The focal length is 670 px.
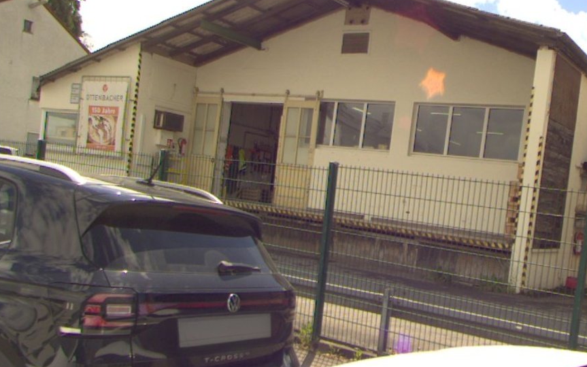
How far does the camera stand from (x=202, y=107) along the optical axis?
71.1 ft

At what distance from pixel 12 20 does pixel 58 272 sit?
35.7m

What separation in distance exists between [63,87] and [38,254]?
20610 mm

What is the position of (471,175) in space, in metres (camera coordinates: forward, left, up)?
(15.66, -4.25, 0.21)

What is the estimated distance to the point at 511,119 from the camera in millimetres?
21809

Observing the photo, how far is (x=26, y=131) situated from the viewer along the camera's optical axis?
120 feet

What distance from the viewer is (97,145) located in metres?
21.2

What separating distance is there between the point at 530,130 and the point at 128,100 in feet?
40.1

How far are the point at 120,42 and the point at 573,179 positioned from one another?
43.0 feet

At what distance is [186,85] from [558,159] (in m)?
12.3

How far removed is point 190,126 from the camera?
861 inches

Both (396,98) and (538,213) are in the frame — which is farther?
(396,98)

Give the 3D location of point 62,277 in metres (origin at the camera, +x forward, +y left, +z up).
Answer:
(2.93, 0.94, -0.38)

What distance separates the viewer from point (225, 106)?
21034 mm

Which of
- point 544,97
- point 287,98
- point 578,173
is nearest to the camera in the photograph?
point 544,97

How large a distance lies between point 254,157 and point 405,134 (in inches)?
320

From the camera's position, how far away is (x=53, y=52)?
37.3 meters

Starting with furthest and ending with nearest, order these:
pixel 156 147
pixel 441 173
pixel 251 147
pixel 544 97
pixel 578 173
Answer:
pixel 251 147, pixel 156 147, pixel 441 173, pixel 578 173, pixel 544 97

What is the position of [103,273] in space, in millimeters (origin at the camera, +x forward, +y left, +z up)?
(2864, 763, -360)

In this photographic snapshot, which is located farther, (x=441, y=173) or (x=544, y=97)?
(x=441, y=173)

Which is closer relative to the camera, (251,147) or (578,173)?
(578,173)

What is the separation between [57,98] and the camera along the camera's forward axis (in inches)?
897

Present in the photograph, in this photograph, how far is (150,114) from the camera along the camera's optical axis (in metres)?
20.7
